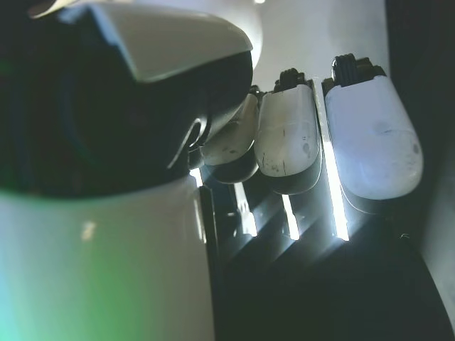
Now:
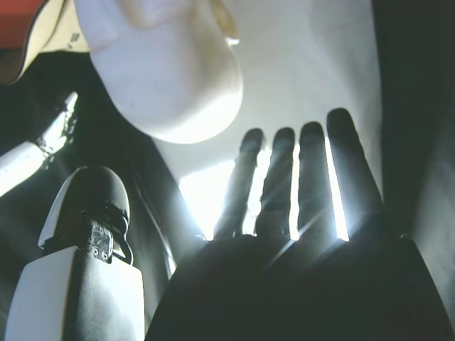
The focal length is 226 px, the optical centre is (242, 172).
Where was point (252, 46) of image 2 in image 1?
[276, 39]
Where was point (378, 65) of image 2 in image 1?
[394, 68]
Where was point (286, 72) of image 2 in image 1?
[305, 66]
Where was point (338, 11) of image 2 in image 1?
[359, 15]
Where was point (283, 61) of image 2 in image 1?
[303, 55]
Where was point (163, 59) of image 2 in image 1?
out of view
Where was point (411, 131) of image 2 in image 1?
[424, 136]
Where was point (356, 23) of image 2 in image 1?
[375, 26]
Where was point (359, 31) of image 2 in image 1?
[377, 34]
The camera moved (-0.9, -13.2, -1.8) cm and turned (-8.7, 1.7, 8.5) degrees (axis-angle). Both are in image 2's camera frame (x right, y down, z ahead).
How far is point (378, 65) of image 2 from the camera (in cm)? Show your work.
In image 1: (394, 68)
Lens distortion: too large to triangulate
Depth by eye ~ 50.4 cm
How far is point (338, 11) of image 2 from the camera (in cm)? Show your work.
In image 1: (359, 15)
Lens distortion: too large to triangulate
Depth by eye ~ 47.0 cm
